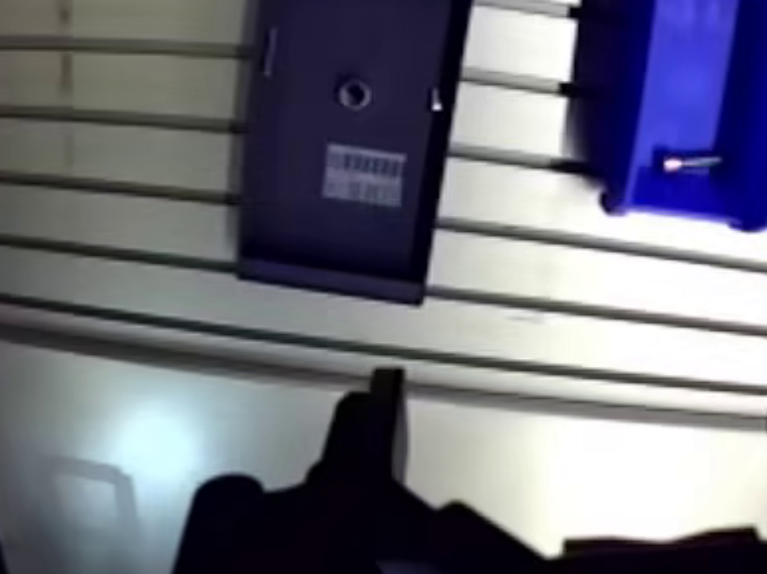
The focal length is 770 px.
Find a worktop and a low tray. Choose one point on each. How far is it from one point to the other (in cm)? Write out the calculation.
Worktop: at (614, 310), depth ~ 53.5 cm
Low tray: at (350, 120), depth ~ 47.0 cm
Offset across the image ~ 21.6 cm
Depth offset = 53.5 - 47.0 = 6.5 cm
Straight-line distance = sqrt(offset across the image**2 + depth offset**2) = sqrt(21.6**2 + 6.5**2) = 22.6 cm
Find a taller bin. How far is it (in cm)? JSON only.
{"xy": [706, 80], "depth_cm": 46.3}
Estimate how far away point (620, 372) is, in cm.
55.0
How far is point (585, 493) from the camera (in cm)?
58.3
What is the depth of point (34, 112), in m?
0.472
